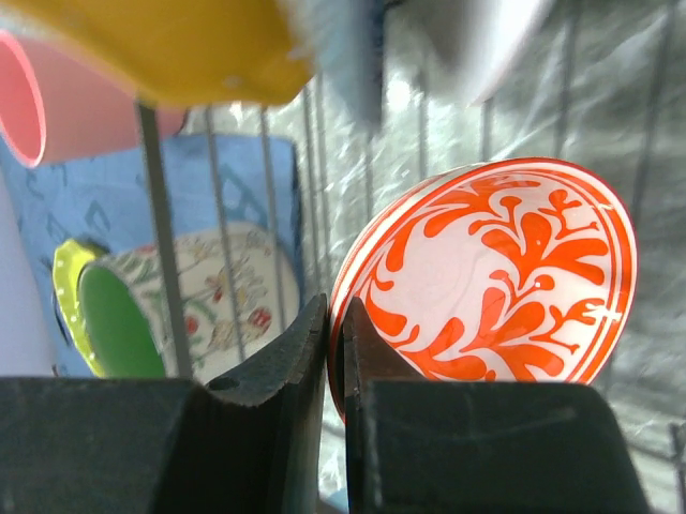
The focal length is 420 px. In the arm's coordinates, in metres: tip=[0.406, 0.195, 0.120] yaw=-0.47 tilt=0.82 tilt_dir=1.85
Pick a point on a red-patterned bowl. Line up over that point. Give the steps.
Red-patterned bowl: pixel (496, 275)
Spot straight below the gripper: (457, 241)
Gap right in the image ≈ 0.038 m
Gap up in the image ≈ 0.003 m
Image right, in the arm's axes = (cos(yaw), sin(yaw)) = (cos(-0.47), sin(-0.47)) = (0.892, -0.453)
Image up, in the arm's axes = (-sin(yaw), cos(yaw)) = (0.453, 0.892)
Move = gap right × image right + gap up × image up = 0.038 × (0.892, -0.453) + 0.003 × (0.453, 0.892) = (0.035, -0.015) m
Target = tip + move = (0.406, 0.195) + (0.035, -0.015) = (0.441, 0.180) m
Length of the move = √(0.035² + (-0.015)²) = 0.038 m
Lined up already (within 0.02 m)? 0.038 ≥ 0.02, so no
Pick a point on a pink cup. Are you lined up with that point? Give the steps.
Pink cup: pixel (62, 111)
Spot straight below the gripper: (457, 241)
Gap right in the image ≈ -0.209 m
Gap up in the image ≈ 0.069 m
Image right, in the arm's axes = (cos(yaw), sin(yaw)) = (cos(-0.47), sin(-0.47)) = (0.892, -0.453)
Image up, in the arm's axes = (-sin(yaw), cos(yaw)) = (0.453, 0.892)
Move = gap right × image right + gap up × image up = -0.209 × (0.892, -0.453) + 0.069 × (0.453, 0.892) = (-0.155, 0.156) m
Target = tip + move = (0.406, 0.195) + (-0.155, 0.156) = (0.251, 0.351) m
Length of the move = √((-0.155)² + 0.156²) = 0.220 m
Lined up (within 0.02 m)? 0.220 ≥ 0.02, so no
